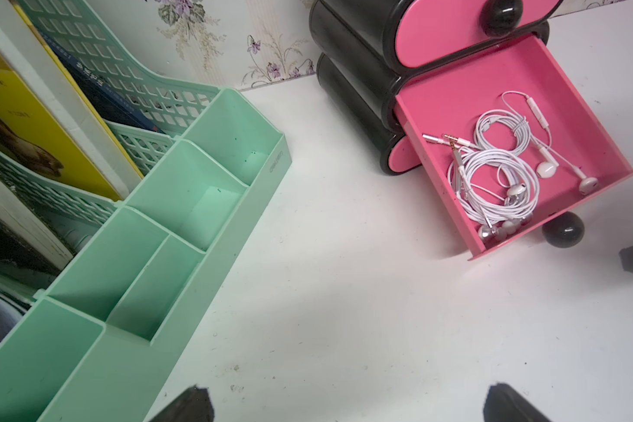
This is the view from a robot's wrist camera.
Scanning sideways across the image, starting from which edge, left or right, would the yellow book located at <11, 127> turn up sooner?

left

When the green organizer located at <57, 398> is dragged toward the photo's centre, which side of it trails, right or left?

left

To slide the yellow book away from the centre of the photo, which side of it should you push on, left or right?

right

